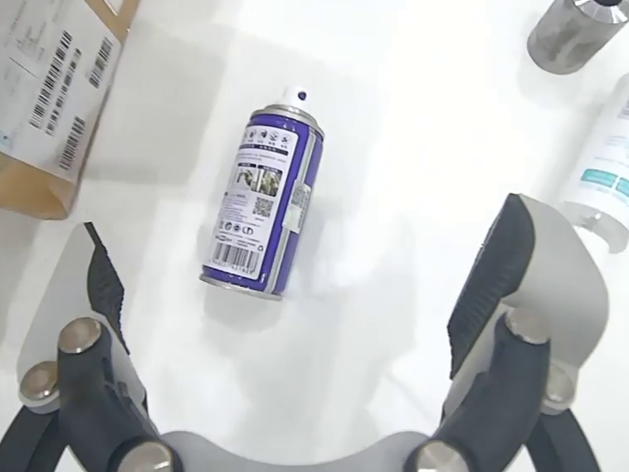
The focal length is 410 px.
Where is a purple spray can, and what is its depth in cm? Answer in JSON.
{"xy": [263, 201], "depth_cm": 19.6}
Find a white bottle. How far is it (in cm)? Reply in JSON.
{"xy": [628, 152], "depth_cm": 19.5}
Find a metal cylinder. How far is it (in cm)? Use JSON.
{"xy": [582, 18], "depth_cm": 20.1}
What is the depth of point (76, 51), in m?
0.239
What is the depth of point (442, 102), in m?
0.252
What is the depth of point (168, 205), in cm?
25.1
